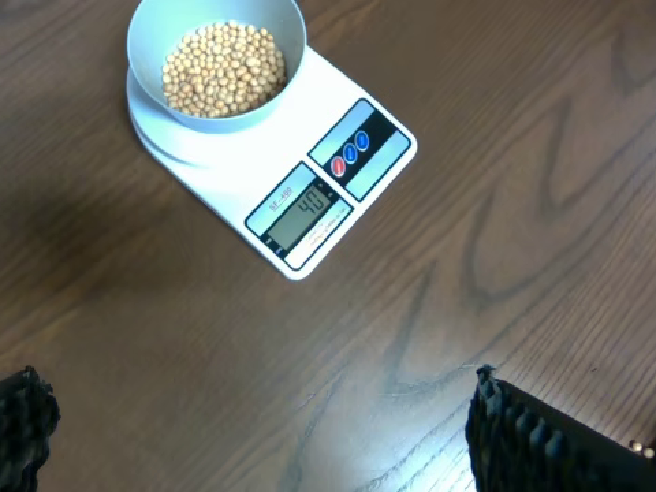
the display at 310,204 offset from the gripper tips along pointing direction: 9.8 in
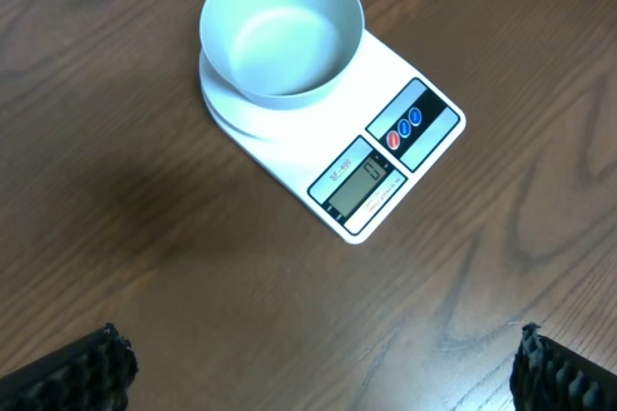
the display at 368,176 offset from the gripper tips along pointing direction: 9.7 in
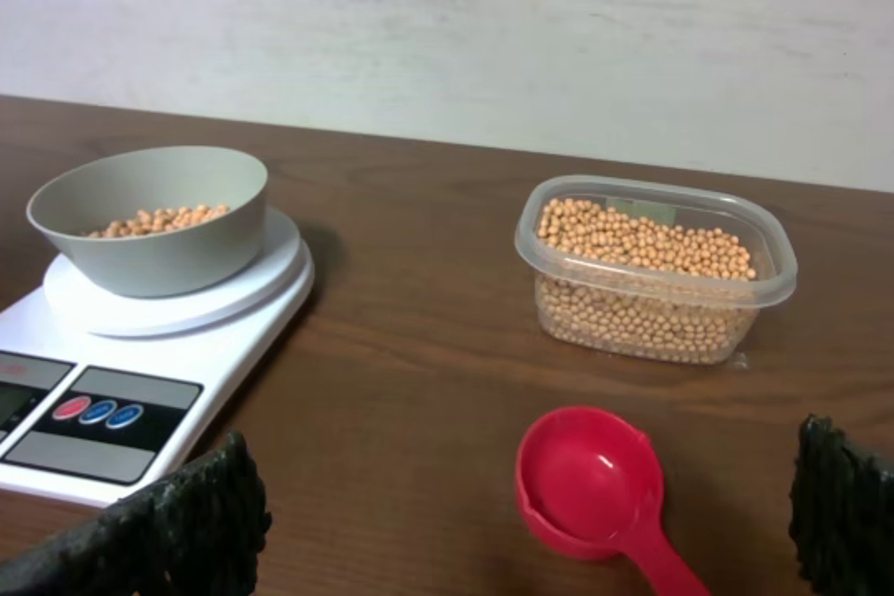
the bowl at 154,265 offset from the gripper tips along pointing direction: 7.3 in
